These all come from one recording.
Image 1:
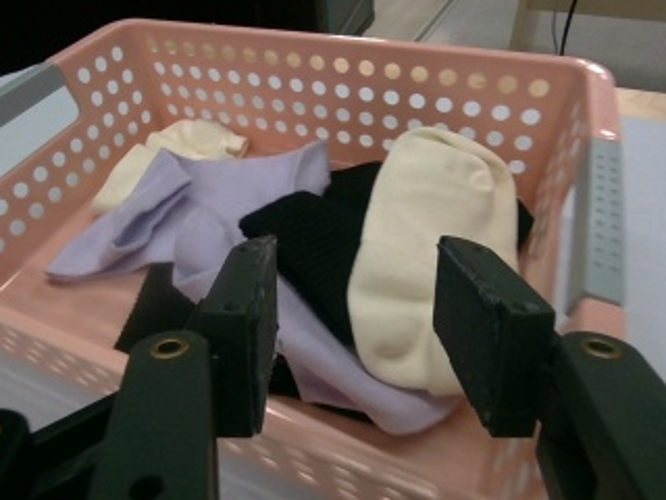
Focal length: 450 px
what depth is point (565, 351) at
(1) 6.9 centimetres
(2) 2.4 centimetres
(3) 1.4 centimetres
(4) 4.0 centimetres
1
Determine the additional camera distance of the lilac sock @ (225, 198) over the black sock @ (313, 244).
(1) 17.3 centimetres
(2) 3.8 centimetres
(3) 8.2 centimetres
3
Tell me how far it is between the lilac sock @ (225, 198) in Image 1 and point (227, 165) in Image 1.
2.7 centimetres
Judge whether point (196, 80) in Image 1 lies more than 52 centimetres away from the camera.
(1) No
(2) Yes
1
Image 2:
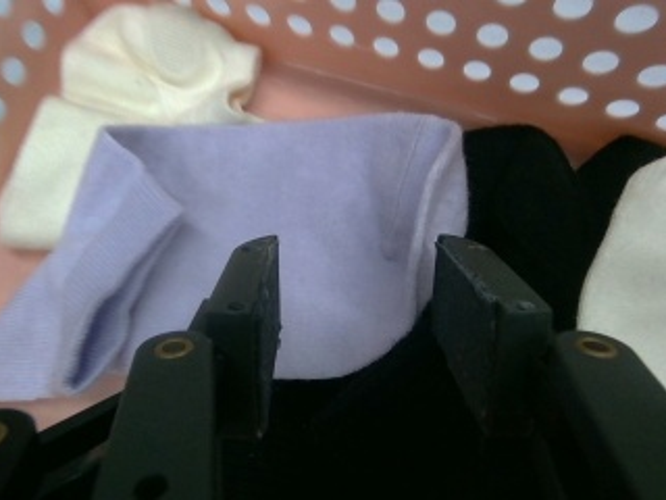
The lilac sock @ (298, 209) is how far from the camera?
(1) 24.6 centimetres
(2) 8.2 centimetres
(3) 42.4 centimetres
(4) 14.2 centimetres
4
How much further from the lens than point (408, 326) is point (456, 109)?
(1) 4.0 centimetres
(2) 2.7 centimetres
1
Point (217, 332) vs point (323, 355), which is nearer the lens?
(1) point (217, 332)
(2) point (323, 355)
1
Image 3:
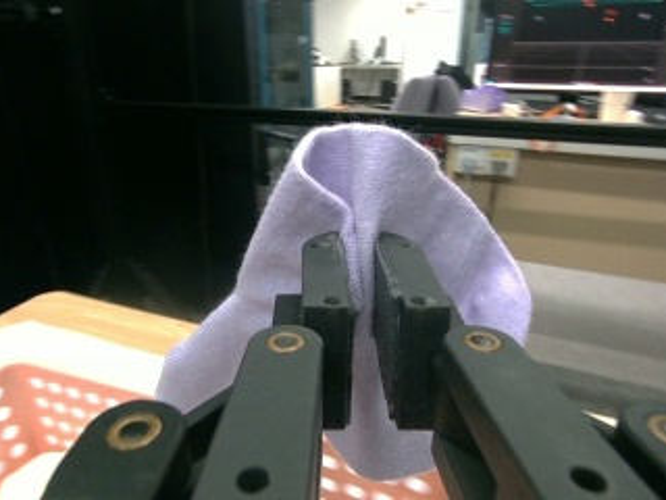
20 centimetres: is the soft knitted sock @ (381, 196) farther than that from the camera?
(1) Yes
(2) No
2
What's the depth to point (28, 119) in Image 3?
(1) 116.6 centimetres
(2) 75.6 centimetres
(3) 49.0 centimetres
1
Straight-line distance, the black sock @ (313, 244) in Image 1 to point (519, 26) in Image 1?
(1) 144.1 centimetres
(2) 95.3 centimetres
1
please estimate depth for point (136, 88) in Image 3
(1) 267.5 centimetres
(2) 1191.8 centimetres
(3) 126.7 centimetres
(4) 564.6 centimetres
3
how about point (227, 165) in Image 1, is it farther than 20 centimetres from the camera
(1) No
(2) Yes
2
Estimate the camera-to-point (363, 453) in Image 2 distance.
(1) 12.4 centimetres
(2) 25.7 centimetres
1
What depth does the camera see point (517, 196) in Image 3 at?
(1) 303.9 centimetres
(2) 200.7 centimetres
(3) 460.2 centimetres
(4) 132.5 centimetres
4
